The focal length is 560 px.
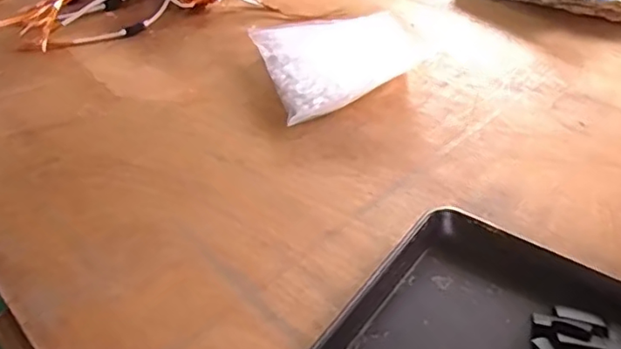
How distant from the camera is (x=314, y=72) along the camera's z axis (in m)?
0.703

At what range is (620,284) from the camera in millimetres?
452

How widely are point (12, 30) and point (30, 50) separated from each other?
3.32 inches

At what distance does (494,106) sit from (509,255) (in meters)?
0.258

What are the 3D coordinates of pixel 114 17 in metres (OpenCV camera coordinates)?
(-0.337, -0.269, 0.940)

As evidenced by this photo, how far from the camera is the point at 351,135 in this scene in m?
0.651

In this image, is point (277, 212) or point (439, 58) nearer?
point (277, 212)

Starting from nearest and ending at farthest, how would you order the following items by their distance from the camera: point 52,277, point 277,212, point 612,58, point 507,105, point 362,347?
1. point 362,347
2. point 52,277
3. point 277,212
4. point 507,105
5. point 612,58

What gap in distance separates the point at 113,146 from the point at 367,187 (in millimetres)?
301

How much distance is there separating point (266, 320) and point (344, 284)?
75mm

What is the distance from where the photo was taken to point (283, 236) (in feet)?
1.745

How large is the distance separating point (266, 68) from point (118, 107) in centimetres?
20.5

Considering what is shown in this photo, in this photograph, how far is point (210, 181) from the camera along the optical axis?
59.9cm

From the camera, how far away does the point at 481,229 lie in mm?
502

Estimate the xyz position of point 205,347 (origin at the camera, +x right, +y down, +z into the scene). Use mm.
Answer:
(-83, 136, 438)

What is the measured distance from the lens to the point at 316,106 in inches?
25.85

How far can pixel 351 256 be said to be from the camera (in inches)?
20.03

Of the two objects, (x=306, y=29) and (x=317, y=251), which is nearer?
(x=317, y=251)

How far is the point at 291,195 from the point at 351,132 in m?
0.125

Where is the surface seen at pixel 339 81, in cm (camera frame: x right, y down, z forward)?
(3.6, -11.6, 70.3)

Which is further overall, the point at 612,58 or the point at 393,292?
the point at 612,58

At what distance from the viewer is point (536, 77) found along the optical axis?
0.738m

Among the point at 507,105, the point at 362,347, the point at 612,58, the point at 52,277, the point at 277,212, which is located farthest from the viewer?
the point at 612,58
